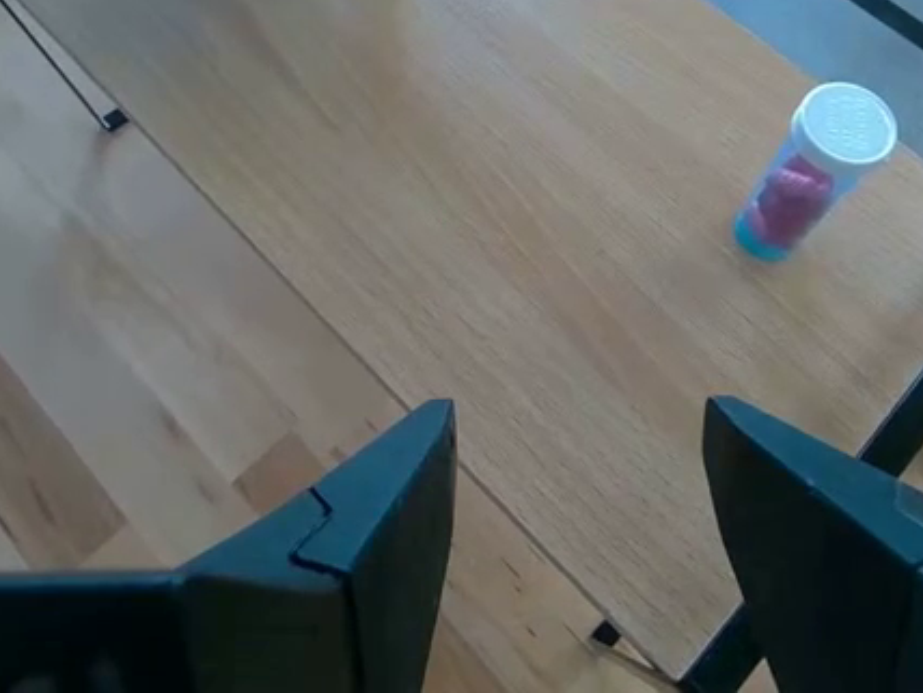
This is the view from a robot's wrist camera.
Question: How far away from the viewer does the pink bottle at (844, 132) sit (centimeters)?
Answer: 18.5 centimeters

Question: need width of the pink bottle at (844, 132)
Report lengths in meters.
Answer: 0.023 meters

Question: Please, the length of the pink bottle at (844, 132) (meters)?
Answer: 0.064 meters

